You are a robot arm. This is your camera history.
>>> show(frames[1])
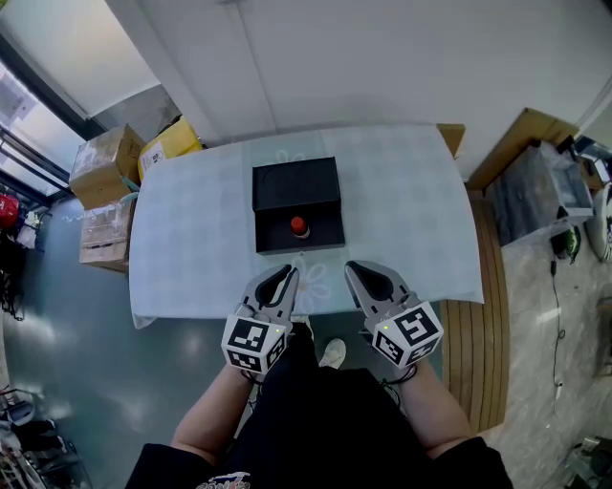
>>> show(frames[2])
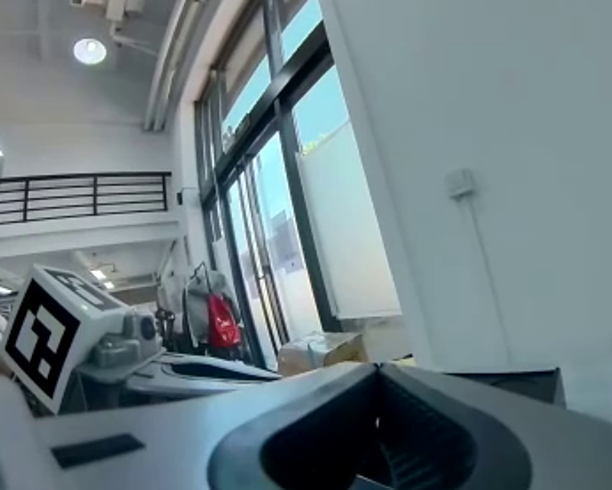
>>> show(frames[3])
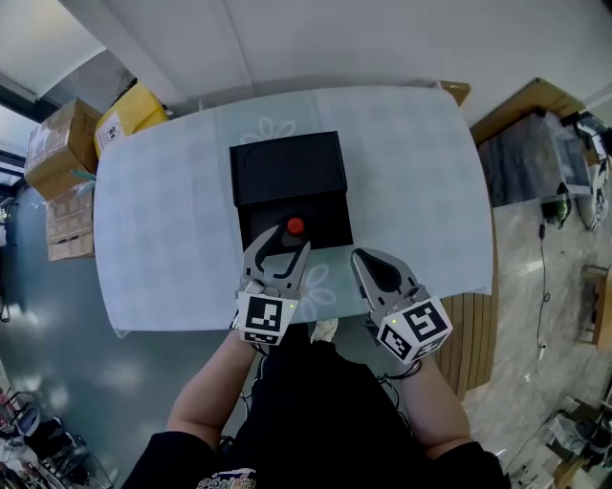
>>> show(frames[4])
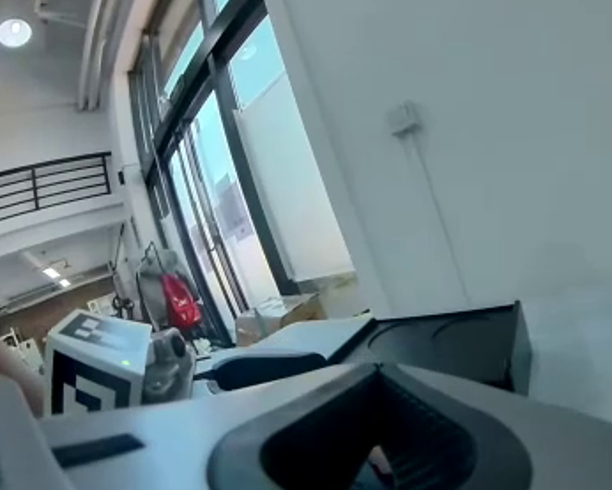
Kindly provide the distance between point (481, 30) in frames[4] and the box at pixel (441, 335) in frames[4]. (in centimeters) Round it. Best guess: 73 centimeters.
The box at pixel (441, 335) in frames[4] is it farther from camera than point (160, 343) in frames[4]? yes
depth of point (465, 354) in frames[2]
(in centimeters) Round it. Estimated at 76 centimeters.
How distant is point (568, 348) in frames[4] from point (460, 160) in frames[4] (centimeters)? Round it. Looks like 54 centimeters.
